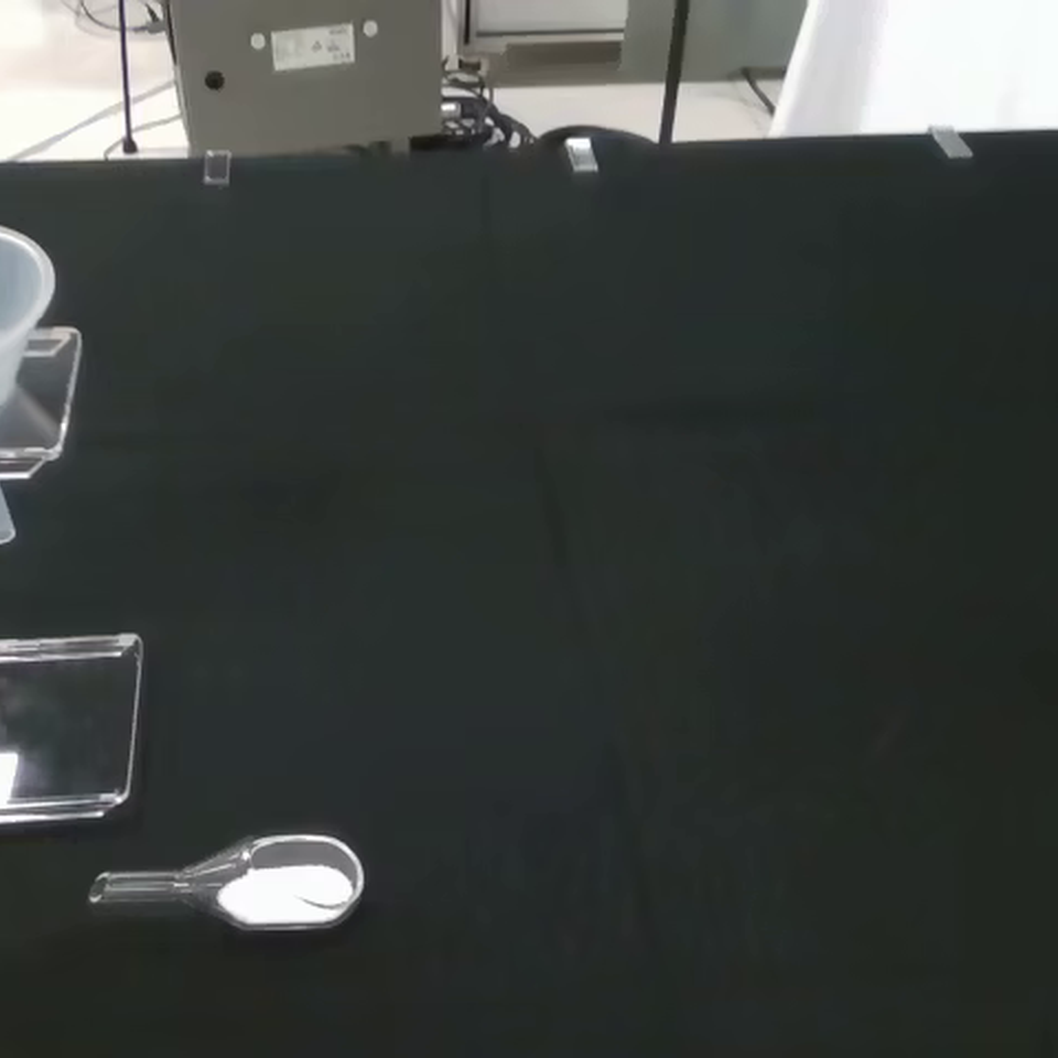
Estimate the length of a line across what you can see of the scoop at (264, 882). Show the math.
Physical size ≈ 10.7 cm
Endpoints: (95, 882), (362, 882)
Size in pixels = 362 - 95 = 267 px
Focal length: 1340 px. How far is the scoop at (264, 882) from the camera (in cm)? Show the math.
Depth = focal length * physical size / size in pixels = 1340 * 10.7 / 267 = 53.7 cm
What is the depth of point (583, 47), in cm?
252.1
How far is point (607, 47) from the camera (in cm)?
252.6
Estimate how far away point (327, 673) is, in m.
0.625
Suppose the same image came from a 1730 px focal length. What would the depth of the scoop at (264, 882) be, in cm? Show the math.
Depth = focal length * physical size / size in pixels = 1730 * 10.7 / 267 = 69.3 cm
